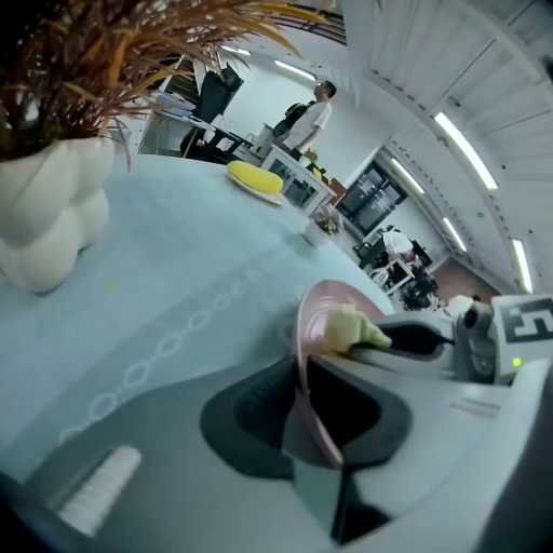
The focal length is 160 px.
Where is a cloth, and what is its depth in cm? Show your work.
Location: (353, 327)
Edge pixels: (355, 305), (355, 345)
Apparent size = 345 − 305 = 40 px
Physical size ≈ 3.6 cm
Depth = focal length × physical size ÷ apparent size = 160 × 3.6 ÷ 40 = 14.4 cm
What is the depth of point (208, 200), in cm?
21.5
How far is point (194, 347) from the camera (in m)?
0.095
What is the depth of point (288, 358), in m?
0.099
